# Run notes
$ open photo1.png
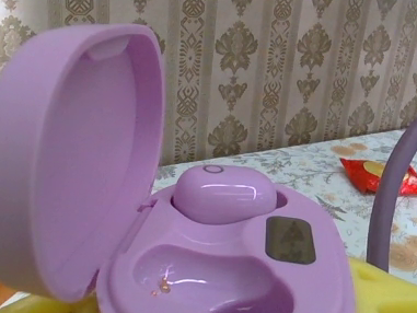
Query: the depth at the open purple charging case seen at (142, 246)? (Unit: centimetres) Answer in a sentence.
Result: The distance from the camera to the open purple charging case seen at (142, 246) comes out to 7.1 cm.
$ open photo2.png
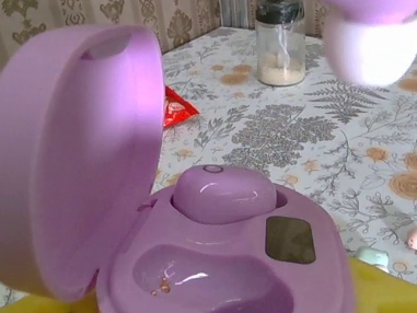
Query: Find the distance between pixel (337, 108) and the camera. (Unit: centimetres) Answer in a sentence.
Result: The depth at pixel (337, 108) is 49.4 cm.
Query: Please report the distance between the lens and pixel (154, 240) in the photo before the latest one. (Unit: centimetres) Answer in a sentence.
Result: From the lens, pixel (154, 240) in the photo before the latest one is about 7.3 cm away.
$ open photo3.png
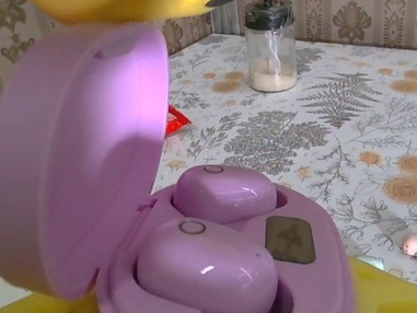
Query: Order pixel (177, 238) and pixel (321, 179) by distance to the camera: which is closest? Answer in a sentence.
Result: Of pixel (177, 238) and pixel (321, 179), the lower depth value goes to pixel (177, 238).
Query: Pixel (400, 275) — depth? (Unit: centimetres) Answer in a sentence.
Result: The z-distance from the camera to pixel (400, 275) is 28.8 cm.
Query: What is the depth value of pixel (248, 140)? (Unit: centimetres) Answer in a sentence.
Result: Pixel (248, 140) appears at a camera distance of 46.7 cm.
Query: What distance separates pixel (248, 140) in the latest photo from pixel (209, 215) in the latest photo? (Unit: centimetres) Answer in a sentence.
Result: As the crow flies, pixel (248, 140) in the latest photo to pixel (209, 215) in the latest photo is 38.9 cm.
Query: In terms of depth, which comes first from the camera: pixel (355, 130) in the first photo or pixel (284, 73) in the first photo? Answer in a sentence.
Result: Between pixel (355, 130) in the first photo and pixel (284, 73) in the first photo, the lens is nearest to pixel (284, 73) in the first photo.
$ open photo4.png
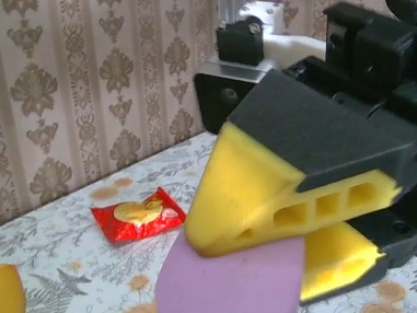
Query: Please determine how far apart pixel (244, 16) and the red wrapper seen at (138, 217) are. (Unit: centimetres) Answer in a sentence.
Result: From pixel (244, 16) to the red wrapper seen at (138, 217) it is 36.0 cm.
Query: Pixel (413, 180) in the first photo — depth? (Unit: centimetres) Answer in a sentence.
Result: The depth at pixel (413, 180) in the first photo is 56.8 cm.
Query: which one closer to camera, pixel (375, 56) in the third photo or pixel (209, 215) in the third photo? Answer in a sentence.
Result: Comparing pixel (375, 56) in the third photo and pixel (209, 215) in the third photo, the smaller distance from the camera belongs to pixel (209, 215) in the third photo.
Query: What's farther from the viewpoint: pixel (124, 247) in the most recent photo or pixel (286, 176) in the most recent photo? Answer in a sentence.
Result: Checking pixel (124, 247) in the most recent photo against pixel (286, 176) in the most recent photo, the farther from the camera turns out to be pixel (124, 247) in the most recent photo.
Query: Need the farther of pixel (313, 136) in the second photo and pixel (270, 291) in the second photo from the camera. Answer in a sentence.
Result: As for pixel (313, 136) in the second photo and pixel (270, 291) in the second photo, the farther away is pixel (313, 136) in the second photo.
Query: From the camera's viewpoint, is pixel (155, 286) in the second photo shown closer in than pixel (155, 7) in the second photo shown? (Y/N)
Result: Y
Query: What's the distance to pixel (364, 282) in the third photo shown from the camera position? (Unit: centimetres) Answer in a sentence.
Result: Pixel (364, 282) in the third photo shown appears at a camera distance of 7.3 cm.
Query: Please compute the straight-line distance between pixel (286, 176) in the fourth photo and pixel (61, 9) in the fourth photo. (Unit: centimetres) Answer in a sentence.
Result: Pixel (286, 176) in the fourth photo and pixel (61, 9) in the fourth photo sit about 55.3 cm from each other.
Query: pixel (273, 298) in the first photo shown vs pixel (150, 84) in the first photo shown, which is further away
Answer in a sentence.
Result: Checking pixel (273, 298) in the first photo shown against pixel (150, 84) in the first photo shown, the farther from the camera turns out to be pixel (150, 84) in the first photo shown.
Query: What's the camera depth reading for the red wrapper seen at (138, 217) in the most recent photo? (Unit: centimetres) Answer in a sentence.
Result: The estimated depth of the red wrapper seen at (138, 217) in the most recent photo from the camera is 52.7 cm.
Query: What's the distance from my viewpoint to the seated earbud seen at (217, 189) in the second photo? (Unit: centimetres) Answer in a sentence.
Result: The distance from the camera to the seated earbud seen at (217, 189) in the second photo comes out to 8.3 cm.
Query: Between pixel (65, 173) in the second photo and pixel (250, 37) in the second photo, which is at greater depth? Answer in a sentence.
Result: Comparing pixel (250, 37) in the second photo and pixel (65, 173) in the second photo, the more distant object is pixel (250, 37) in the second photo.
